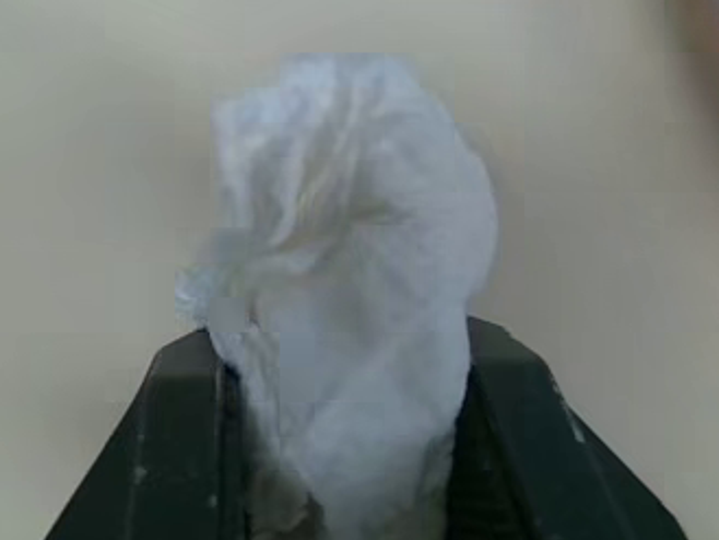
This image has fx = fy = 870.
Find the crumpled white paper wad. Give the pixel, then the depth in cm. (350, 322), 7.3 centimetres
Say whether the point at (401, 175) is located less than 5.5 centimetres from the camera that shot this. no
